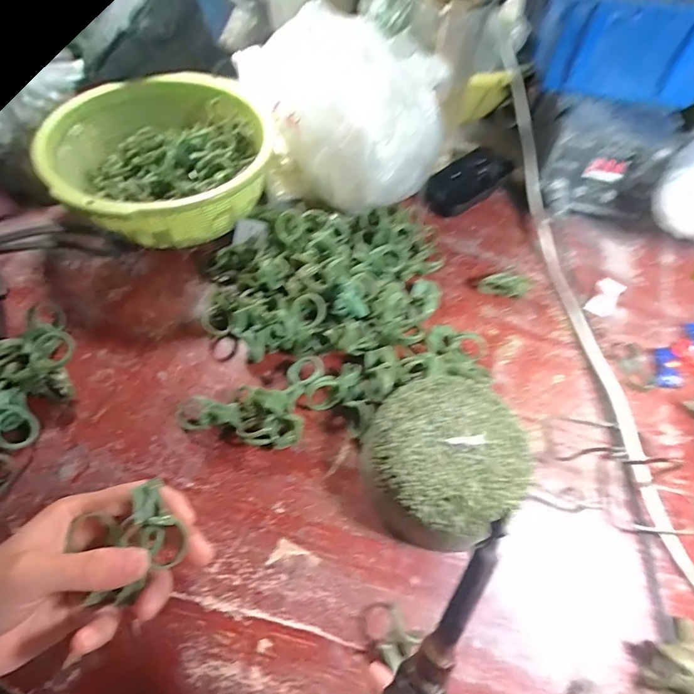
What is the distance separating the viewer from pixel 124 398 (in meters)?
0.316

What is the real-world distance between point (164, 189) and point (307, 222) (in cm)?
13.1

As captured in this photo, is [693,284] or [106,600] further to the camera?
[693,284]

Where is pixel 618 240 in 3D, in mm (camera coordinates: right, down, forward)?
(283, -111, 435)

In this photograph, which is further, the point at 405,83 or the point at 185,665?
the point at 405,83

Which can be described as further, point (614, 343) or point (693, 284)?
point (693, 284)

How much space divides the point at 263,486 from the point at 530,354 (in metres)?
0.242

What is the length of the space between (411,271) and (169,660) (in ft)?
1.075

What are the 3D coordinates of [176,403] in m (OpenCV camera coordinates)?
(-0.130, 0.043, 0.316)

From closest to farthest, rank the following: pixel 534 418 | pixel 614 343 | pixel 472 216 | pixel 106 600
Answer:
pixel 106 600 < pixel 534 418 < pixel 614 343 < pixel 472 216

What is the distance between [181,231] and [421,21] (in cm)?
29.0

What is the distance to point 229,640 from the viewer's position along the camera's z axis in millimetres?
240

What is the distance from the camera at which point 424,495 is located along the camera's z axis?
24.6 cm

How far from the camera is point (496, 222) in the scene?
447 millimetres

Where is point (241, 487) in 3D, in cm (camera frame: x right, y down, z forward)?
(-7.2, 9.7, 28.6)

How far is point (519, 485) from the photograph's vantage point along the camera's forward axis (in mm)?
250

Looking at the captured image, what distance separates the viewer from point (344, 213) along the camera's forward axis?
0.400 metres

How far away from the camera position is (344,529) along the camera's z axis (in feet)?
0.903

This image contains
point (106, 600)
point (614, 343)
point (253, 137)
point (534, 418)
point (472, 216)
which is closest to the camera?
point (106, 600)

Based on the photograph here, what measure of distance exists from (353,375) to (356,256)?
4.72 inches

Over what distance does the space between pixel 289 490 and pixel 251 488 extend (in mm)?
26

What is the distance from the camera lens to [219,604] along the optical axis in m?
0.250

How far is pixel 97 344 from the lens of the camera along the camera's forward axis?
1.118 ft
